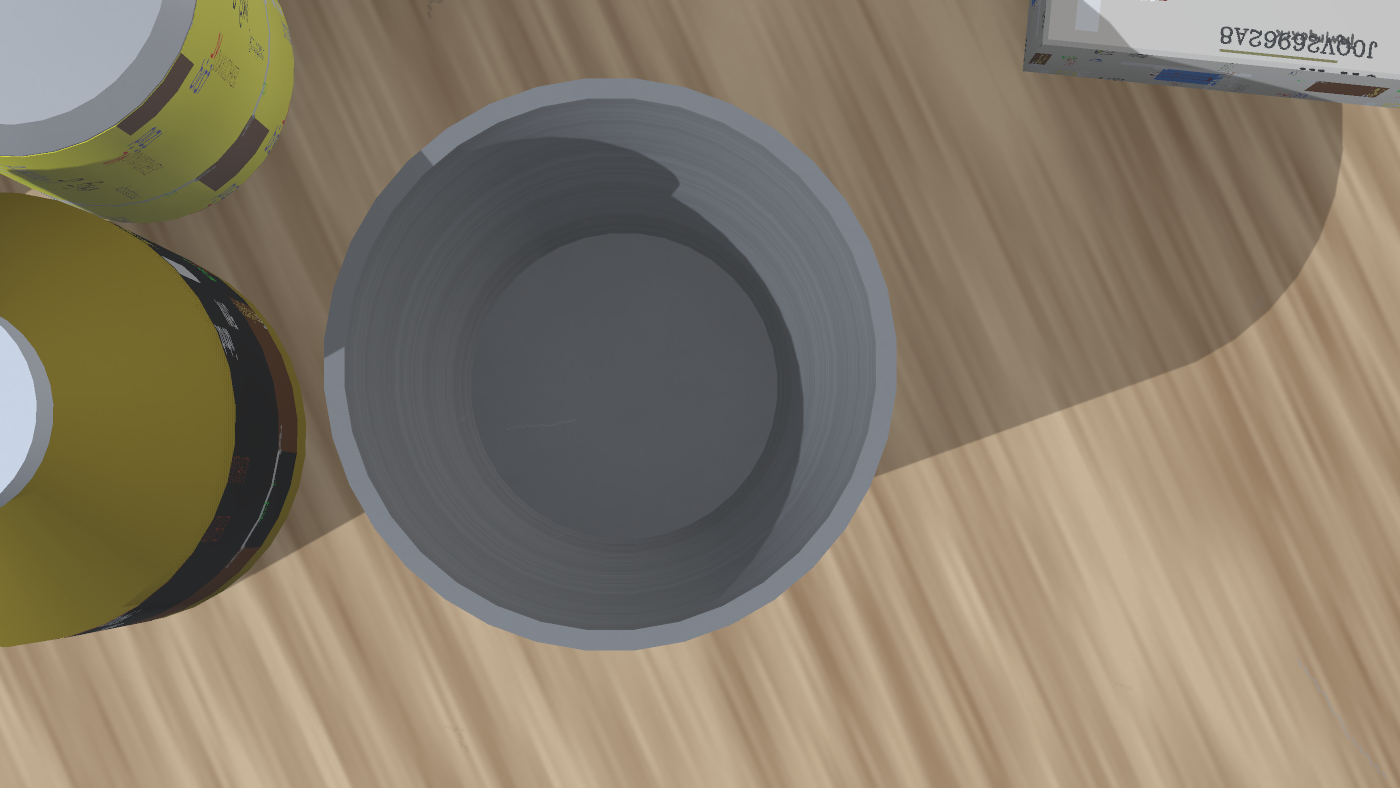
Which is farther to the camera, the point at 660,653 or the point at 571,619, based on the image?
the point at 660,653

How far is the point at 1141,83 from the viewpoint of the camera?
67.2 centimetres

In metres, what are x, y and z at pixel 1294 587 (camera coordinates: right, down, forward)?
(0.103, 0.033, 0.670)

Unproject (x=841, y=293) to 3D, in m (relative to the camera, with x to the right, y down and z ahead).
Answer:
(0.021, -0.015, 0.587)

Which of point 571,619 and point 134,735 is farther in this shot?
point 134,735

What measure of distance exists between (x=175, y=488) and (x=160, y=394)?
14 millimetres

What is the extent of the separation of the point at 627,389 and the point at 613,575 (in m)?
0.054

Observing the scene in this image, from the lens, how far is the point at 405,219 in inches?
22.72

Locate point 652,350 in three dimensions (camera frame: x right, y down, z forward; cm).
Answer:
(-0.8, -0.7, 66.7)

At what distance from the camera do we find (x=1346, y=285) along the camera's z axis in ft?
2.202

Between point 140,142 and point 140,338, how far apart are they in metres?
0.040

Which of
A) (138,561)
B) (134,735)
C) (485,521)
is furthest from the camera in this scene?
(134,735)

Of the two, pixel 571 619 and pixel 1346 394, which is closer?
pixel 571 619

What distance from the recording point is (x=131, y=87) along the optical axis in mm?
540

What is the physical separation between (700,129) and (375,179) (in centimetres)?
11.0

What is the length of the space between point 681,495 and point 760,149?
110mm

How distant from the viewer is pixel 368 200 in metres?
0.672

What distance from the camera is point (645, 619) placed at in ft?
1.881

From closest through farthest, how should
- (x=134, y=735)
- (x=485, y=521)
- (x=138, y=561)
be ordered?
(x=138, y=561)
(x=485, y=521)
(x=134, y=735)

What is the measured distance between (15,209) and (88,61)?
0.026 m

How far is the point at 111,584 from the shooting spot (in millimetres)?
546

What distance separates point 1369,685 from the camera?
0.669 m

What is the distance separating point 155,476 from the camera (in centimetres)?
54.1
